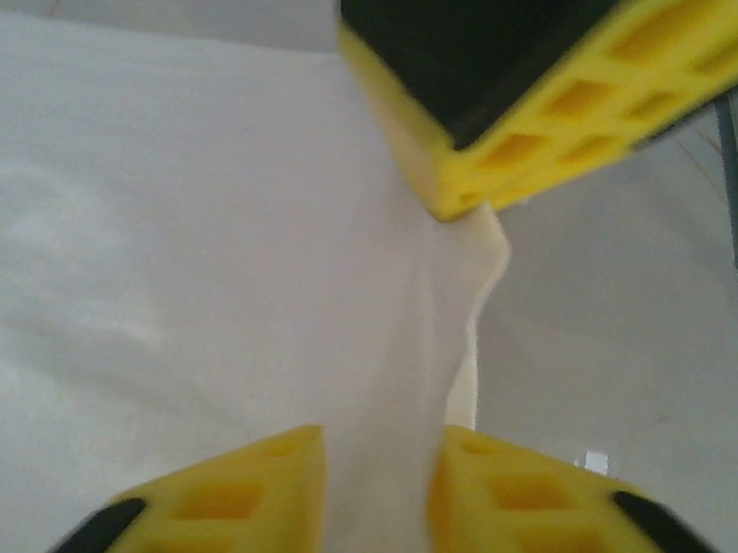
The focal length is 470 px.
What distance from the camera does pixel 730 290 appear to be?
14.7 centimetres

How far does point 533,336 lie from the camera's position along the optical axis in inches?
5.44

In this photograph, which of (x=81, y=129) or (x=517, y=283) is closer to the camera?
(x=517, y=283)

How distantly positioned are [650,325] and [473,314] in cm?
5.5

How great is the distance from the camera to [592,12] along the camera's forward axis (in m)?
0.040

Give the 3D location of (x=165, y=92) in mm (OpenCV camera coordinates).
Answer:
(-85, -77, 193)

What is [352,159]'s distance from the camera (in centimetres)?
17.3

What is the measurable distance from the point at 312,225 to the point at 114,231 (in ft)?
0.219

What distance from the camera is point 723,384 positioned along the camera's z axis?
0.131m

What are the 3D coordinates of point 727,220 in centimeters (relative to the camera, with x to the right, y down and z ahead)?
(12.6, -2.0, 16.1)

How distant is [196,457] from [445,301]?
3.23 inches

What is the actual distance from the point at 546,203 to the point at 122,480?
15.4 cm

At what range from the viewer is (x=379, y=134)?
0.179 m

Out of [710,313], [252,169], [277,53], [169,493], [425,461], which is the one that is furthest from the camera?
[277,53]

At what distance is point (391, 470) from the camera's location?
11.9cm

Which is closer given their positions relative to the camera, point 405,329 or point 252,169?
point 405,329

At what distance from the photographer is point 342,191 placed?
6.52 inches

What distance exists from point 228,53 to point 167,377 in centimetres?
14.9

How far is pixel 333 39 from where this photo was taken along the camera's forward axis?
212 millimetres

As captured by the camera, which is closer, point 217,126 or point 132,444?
point 132,444

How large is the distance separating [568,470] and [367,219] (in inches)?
4.17

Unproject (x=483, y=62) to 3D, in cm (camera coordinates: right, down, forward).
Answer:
(1.2, -2.3, 4.9)

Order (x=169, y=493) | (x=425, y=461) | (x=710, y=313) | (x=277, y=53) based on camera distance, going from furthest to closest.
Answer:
1. (x=277, y=53)
2. (x=710, y=313)
3. (x=425, y=461)
4. (x=169, y=493)
